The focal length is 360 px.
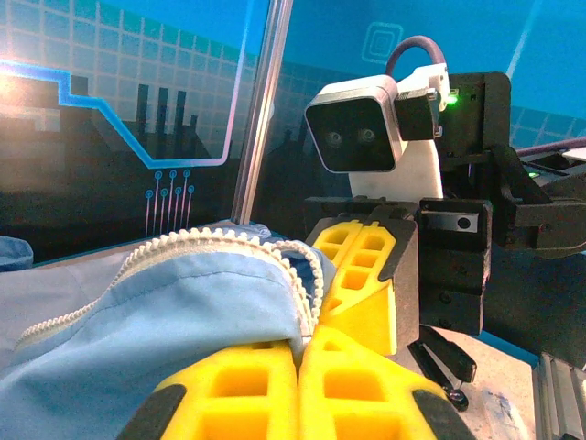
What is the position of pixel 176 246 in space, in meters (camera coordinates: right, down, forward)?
(-0.030, 0.007, 0.090)

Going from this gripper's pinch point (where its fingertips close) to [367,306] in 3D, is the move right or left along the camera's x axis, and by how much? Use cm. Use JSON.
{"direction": "right", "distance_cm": 2.8}

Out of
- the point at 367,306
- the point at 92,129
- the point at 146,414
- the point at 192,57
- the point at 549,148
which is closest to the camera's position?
the point at 146,414

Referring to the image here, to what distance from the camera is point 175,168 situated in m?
0.78

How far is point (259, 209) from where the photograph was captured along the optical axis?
1.00 m

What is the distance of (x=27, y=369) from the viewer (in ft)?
0.29

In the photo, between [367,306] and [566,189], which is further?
[566,189]

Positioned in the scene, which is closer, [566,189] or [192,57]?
[566,189]

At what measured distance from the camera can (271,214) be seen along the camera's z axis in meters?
0.98

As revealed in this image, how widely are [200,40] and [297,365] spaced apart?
2.548ft

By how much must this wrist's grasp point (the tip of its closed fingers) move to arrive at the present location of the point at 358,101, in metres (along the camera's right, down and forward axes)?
(0.028, -0.088, 0.068)

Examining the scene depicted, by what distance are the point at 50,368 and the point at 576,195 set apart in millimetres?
292

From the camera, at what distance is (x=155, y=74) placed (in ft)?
2.17

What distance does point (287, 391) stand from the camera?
63 mm

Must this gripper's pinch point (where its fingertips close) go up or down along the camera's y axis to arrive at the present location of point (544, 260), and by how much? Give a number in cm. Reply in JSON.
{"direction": "down", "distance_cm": 4.1}

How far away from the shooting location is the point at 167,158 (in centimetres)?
75.3

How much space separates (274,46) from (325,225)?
78.1 centimetres

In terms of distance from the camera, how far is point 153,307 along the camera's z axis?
87mm

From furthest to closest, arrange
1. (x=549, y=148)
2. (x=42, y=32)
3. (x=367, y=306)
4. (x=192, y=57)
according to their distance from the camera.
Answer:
1. (x=192, y=57)
2. (x=42, y=32)
3. (x=549, y=148)
4. (x=367, y=306)

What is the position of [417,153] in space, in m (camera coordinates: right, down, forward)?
(0.062, -0.033, 0.179)

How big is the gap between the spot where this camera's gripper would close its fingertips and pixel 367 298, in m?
0.05

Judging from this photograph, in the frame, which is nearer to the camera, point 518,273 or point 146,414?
point 146,414

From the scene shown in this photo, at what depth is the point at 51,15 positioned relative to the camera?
497mm

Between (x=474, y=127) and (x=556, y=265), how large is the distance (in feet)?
1.82

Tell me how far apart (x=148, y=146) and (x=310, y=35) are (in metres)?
0.44

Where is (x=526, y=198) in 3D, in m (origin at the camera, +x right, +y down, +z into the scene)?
(0.154, -0.014, 0.232)

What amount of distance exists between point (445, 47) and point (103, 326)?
2.504 feet
